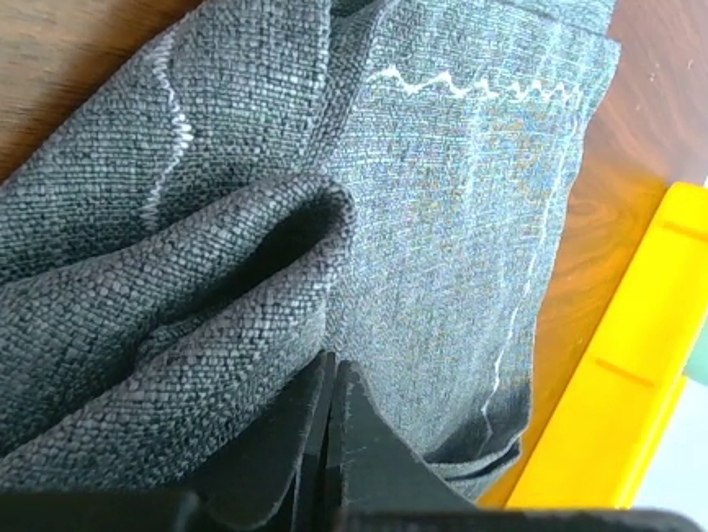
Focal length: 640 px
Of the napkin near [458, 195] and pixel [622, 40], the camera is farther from pixel [622, 40].
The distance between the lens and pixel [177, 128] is 95 mm.
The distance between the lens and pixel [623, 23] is 267 mm.
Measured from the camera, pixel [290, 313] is 101 mm away.
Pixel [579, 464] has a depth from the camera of 412 mm.
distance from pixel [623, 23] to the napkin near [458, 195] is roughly 146 mm
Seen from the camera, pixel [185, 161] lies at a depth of 98 mm.
